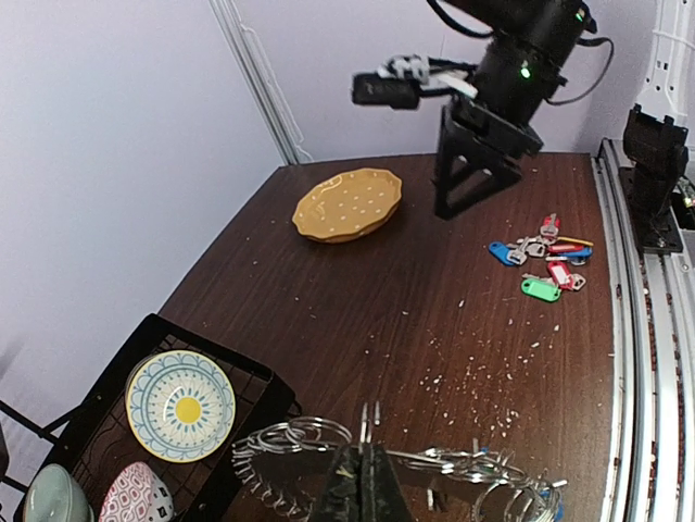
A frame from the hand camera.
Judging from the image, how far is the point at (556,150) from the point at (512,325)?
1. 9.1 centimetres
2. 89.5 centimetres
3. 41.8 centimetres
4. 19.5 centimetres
3
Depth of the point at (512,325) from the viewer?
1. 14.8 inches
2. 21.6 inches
1
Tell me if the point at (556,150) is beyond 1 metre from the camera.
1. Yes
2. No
2
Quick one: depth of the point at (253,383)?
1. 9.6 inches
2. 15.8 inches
2
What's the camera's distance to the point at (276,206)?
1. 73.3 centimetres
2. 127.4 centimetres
1
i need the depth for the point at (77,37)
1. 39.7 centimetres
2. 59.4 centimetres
1
